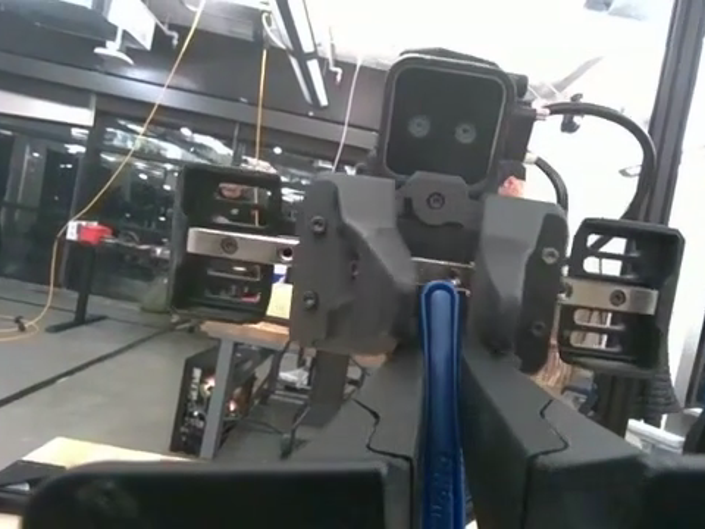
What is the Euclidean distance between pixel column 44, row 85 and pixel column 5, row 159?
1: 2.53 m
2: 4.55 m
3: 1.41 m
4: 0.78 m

4

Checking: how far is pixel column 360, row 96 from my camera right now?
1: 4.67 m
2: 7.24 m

1

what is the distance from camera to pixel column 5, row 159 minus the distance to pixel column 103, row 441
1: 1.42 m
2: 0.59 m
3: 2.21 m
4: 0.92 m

3

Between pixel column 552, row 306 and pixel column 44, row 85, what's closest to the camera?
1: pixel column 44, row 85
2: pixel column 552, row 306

2

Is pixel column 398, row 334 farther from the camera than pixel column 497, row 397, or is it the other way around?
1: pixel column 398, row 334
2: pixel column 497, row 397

1

